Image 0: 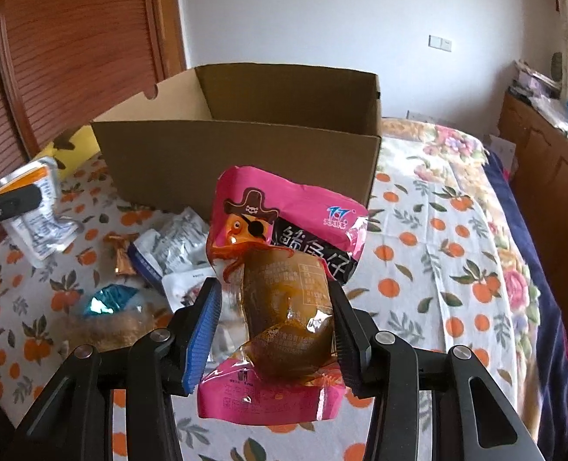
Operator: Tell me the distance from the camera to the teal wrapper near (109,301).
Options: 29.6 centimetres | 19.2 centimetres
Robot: 19.2 centimetres
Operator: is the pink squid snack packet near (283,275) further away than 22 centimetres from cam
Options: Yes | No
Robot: No
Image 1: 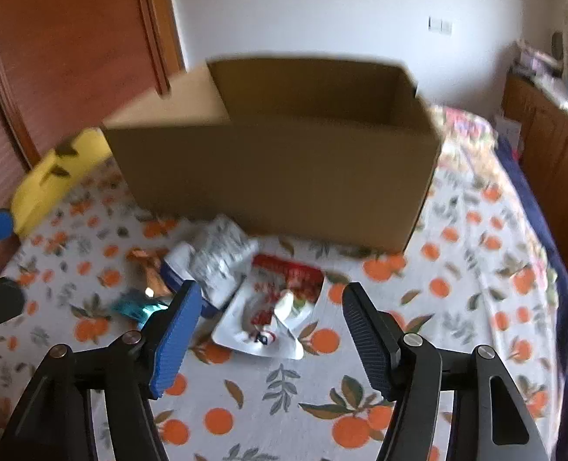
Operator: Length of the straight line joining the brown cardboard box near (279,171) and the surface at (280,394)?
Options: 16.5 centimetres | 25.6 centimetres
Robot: 16.5 centimetres
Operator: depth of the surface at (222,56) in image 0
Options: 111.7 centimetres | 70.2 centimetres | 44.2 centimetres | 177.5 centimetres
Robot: 177.5 centimetres
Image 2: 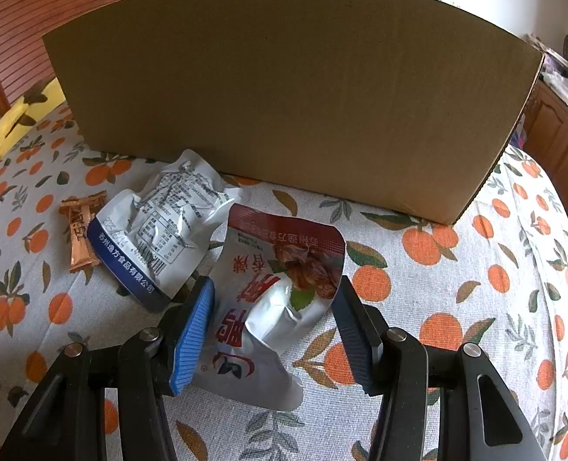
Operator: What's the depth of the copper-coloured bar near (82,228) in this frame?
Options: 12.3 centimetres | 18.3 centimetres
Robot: 12.3 centimetres
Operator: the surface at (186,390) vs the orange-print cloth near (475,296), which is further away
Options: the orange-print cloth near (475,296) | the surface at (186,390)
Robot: the orange-print cloth near (475,296)
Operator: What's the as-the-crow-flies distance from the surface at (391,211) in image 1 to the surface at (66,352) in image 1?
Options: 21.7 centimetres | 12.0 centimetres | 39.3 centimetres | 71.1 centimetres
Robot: 21.7 centimetres
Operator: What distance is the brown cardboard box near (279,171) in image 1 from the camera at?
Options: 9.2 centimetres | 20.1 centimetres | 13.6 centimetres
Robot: 20.1 centimetres
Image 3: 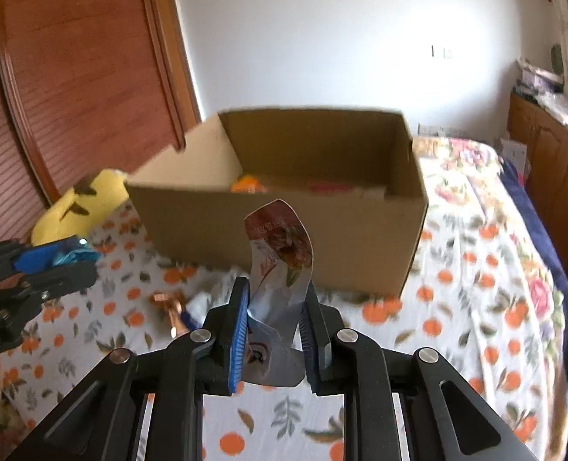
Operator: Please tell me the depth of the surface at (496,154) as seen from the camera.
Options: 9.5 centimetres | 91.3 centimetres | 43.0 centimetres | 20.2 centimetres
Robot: 91.3 centimetres
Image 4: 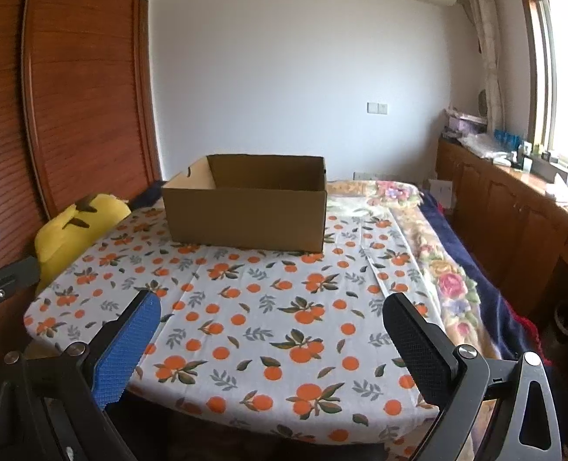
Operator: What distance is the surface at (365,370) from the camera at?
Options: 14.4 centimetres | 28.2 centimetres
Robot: 28.2 centimetres
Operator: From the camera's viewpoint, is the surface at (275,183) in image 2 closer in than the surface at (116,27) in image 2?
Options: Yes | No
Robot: No
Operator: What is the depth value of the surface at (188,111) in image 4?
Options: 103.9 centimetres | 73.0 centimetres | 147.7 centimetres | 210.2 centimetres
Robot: 210.2 centimetres
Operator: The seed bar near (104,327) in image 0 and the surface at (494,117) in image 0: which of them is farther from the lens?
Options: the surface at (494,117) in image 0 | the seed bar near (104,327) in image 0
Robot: the surface at (494,117) in image 0
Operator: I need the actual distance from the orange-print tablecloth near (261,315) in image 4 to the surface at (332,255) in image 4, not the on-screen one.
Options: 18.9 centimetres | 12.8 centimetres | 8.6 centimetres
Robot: 18.9 centimetres
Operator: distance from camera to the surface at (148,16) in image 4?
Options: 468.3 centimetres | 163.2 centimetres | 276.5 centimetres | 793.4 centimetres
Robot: 163.2 centimetres
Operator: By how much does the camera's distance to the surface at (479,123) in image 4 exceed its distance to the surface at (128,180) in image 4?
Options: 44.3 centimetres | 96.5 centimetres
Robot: 44.3 centimetres
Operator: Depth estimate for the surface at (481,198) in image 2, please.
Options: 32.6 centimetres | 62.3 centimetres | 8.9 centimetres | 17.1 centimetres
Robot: 17.1 centimetres
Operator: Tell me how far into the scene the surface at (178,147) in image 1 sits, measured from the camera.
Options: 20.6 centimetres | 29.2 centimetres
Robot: 20.6 centimetres
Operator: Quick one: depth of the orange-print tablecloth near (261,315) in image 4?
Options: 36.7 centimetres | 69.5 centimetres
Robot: 36.7 centimetres
